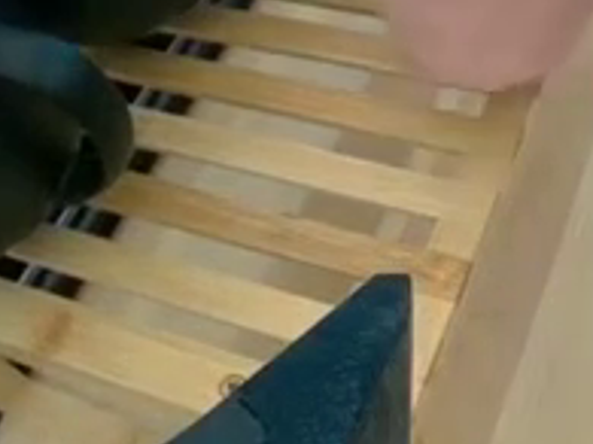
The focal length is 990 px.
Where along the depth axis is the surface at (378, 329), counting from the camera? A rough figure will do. 0.09 m
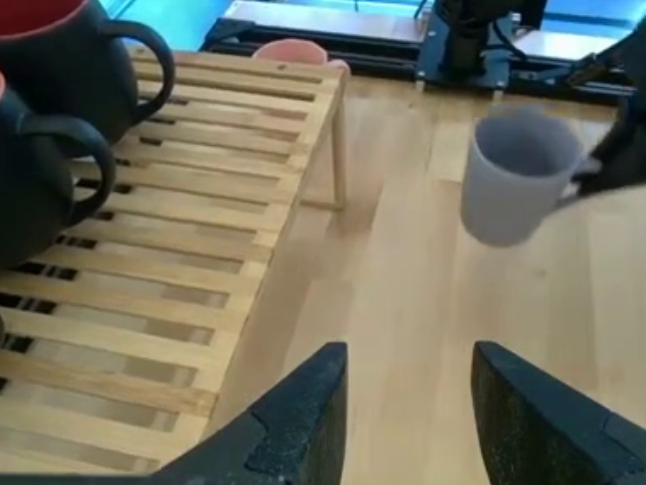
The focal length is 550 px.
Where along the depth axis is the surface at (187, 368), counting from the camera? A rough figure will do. 0.33 m
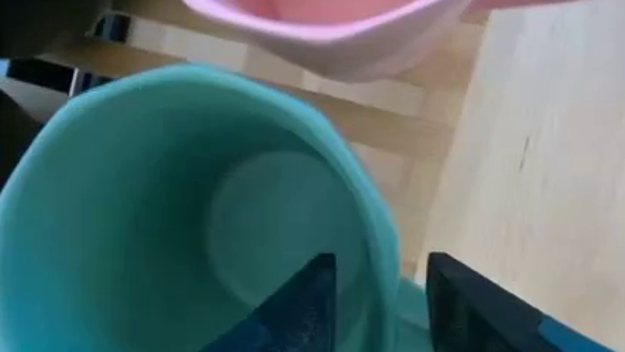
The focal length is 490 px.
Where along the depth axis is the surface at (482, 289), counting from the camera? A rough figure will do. 0.08 m
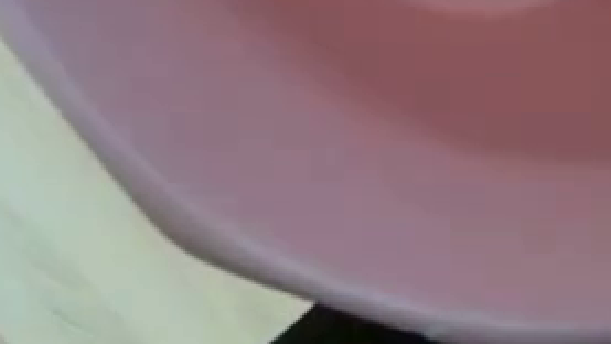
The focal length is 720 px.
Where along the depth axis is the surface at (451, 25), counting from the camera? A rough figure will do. 0.13 m
